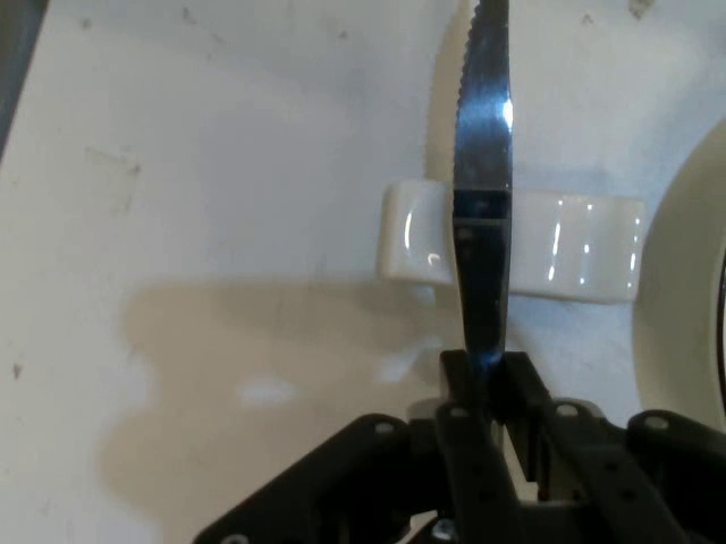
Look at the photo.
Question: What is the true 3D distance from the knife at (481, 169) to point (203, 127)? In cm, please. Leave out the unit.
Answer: 10.7

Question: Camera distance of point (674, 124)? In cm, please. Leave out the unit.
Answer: 21.7

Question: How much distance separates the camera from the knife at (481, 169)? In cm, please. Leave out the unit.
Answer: 15.9

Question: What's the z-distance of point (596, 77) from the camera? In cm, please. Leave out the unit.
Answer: 21.8

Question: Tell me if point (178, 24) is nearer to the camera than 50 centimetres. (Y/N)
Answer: Y.

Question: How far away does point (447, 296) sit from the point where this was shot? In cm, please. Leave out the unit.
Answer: 22.0

